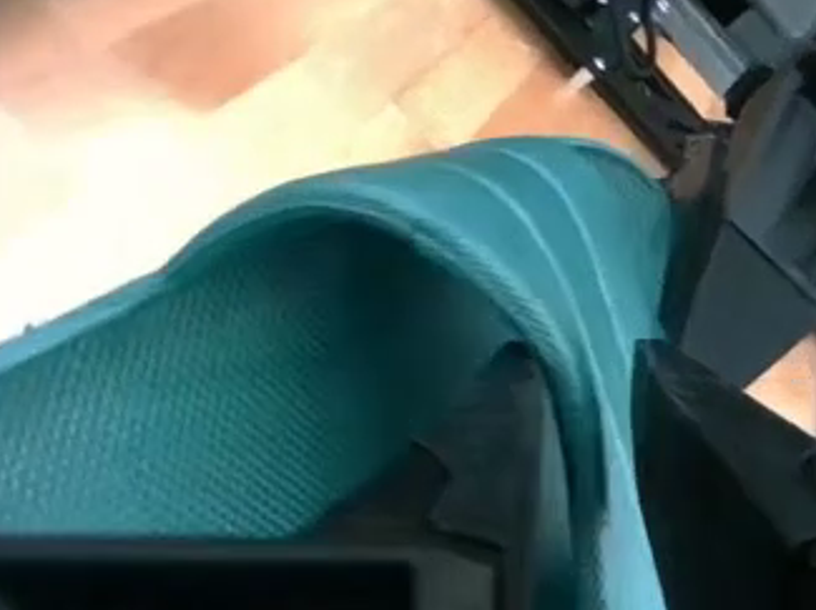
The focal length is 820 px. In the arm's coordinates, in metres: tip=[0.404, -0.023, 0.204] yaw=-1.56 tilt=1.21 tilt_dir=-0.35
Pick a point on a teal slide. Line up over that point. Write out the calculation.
Teal slide: at (192, 412)
Spot straight below the gripper: (565, 382)
Gap right in the picture ≈ -0.026 m
Gap up in the picture ≈ 0.011 m, ignoring height (the point only appears below the landing spot because of the viewpoint)
Picture right, in the arm's axes = (cos(yaw), sin(yaw)) = (cos(-1.56), sin(-1.56)) = (0.011, -1.000)
Picture up, in the arm's axes = (-sin(yaw), cos(yaw)) = (1.000, 0.011)
Move = gap right * picture right + gap up * picture up = -0.026 * (0.011, -1.000) + 0.011 * (1.000, 0.011) = (0.011, 0.026) m
Goal = tip + move = (0.404, -0.023) + (0.011, 0.026) = (0.415, 0.003) m
Length of the move = sqrt(0.011^2 + 0.026^2) = 0.028 m
Lined up already (within 0.02 m)? 0.028 >= 0.02, so no
